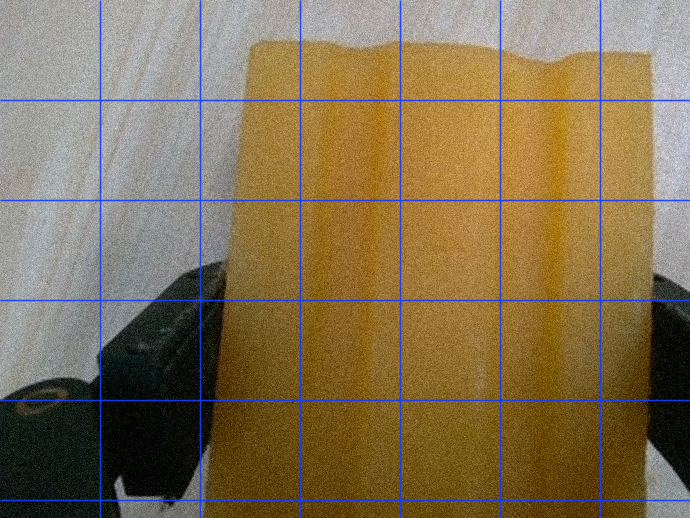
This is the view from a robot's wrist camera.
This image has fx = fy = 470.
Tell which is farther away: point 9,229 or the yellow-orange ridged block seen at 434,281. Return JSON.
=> {"answer": "point 9,229"}
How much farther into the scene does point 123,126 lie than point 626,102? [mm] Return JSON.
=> {"answer_mm": 44}
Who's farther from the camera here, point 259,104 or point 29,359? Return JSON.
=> {"answer": "point 29,359"}
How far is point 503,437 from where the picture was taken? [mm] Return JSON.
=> {"answer_mm": 73}
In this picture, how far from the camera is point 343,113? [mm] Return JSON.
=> {"answer_mm": 84}
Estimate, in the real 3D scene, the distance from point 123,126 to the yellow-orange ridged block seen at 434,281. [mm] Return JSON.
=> {"answer_mm": 90}
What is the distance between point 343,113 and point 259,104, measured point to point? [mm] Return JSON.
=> {"answer_mm": 15}
